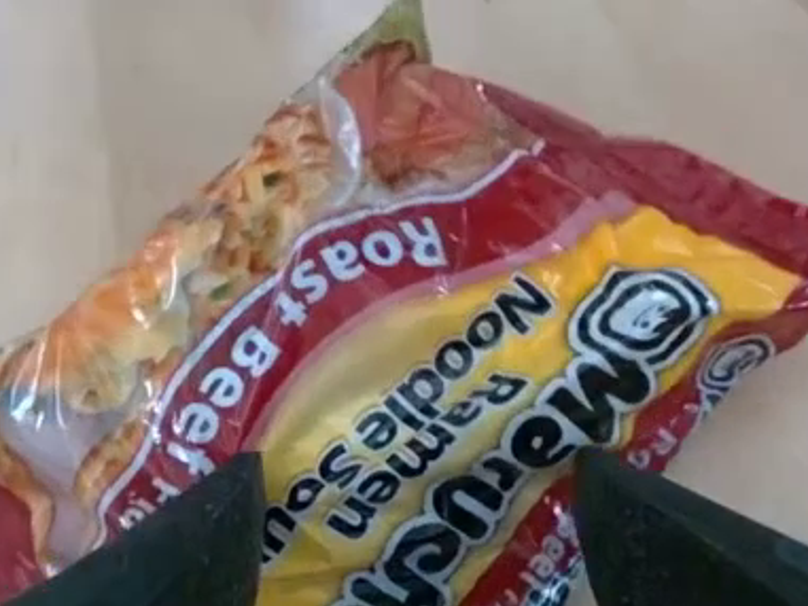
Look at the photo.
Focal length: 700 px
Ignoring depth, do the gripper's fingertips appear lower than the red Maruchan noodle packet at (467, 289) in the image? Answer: yes
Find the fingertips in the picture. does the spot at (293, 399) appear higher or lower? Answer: higher
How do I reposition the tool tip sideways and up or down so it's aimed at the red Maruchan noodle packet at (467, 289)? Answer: 8 millimetres to the right and 30 millimetres up
